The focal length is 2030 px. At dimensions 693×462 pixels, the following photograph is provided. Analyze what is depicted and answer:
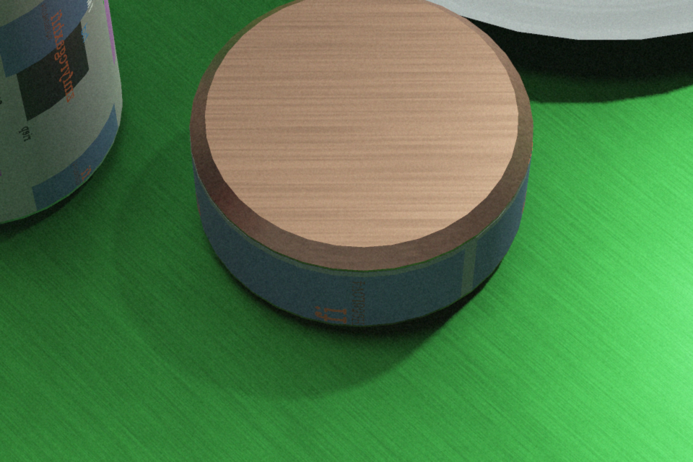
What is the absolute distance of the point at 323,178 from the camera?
1.600 feet

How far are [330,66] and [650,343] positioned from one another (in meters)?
0.105

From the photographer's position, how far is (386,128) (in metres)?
0.496

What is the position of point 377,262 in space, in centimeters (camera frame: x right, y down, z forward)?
(0.7, 0.7, 47.8)

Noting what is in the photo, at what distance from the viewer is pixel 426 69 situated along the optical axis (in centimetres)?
50.5

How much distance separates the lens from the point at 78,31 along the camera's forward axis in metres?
0.480

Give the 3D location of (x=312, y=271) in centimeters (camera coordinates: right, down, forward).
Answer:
(-0.8, 1.0, 48.2)

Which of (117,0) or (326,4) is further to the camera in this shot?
(117,0)

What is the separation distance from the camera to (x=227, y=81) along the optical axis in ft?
1.651

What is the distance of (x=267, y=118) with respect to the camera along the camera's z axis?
1.631 ft

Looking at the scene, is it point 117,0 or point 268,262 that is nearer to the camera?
point 268,262

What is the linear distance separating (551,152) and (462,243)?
6.3 cm

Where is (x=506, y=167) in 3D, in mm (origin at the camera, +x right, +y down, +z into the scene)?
(39, -15, 490)

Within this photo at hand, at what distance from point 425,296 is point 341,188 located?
0.034m

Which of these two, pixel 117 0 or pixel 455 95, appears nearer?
pixel 455 95

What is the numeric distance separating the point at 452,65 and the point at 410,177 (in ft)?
0.116

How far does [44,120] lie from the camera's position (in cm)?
49.1

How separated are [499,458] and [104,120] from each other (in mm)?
133

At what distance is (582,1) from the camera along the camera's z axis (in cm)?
54.4

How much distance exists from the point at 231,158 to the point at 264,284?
33mm

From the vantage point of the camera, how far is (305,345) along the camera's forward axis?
503mm
